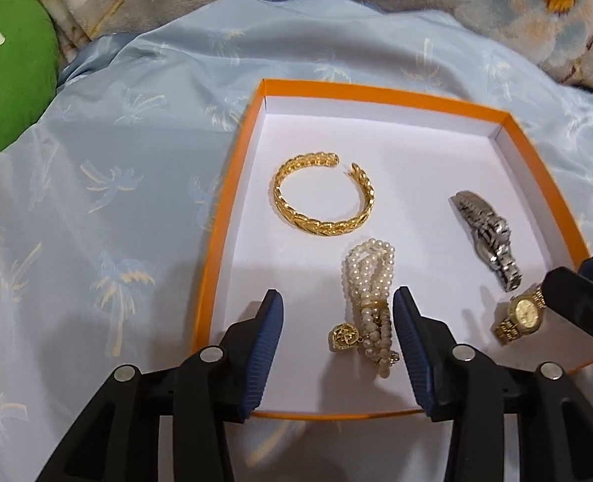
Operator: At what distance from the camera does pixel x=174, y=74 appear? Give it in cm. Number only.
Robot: 22.7
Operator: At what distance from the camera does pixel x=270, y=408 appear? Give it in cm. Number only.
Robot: 11.3
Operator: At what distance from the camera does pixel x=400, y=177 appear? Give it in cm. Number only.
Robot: 18.6
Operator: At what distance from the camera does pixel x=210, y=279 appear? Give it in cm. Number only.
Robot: 11.9
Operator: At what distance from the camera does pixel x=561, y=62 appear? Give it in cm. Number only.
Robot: 24.3
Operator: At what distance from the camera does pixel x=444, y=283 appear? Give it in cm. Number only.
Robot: 14.7
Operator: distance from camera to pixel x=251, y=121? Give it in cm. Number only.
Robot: 17.9
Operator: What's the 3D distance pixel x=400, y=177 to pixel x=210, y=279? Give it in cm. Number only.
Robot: 13.3
